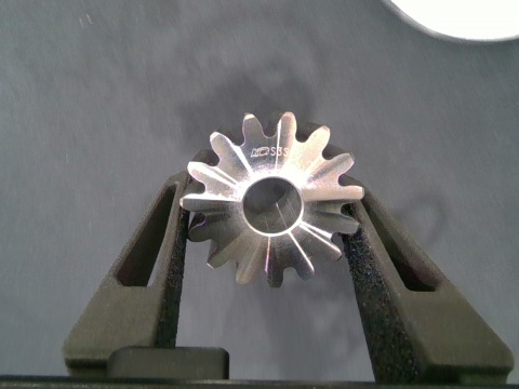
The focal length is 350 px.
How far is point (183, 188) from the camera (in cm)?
10.5
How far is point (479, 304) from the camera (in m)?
0.198
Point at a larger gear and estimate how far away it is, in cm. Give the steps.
Position in the image: (263, 225)
Opposite edges: (211, 239), (337, 154)
Size in pixels = √((337 − 211)² + (239 − 154)²) = 152 px
True size ≈ 4.2 cm
Depth = focal length × true size / size in pixels = 350 × 4.2 / 152 = 9.7 cm
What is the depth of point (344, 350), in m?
0.201
